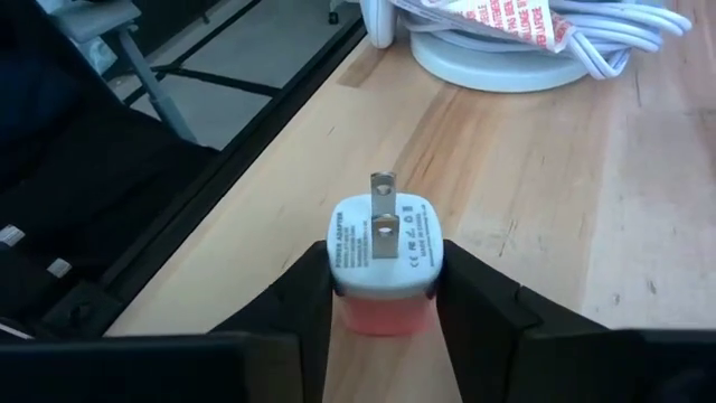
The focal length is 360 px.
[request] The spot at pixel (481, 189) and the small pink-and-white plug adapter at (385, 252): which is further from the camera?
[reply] That's the spot at pixel (481, 189).
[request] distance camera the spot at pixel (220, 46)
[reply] Maybe 2.05 m.
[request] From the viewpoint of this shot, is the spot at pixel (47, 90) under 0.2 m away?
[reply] no
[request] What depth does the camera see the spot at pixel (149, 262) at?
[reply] Around 0.14 m.
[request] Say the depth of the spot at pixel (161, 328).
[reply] Approximately 0.13 m.
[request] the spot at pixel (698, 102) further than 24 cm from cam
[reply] no
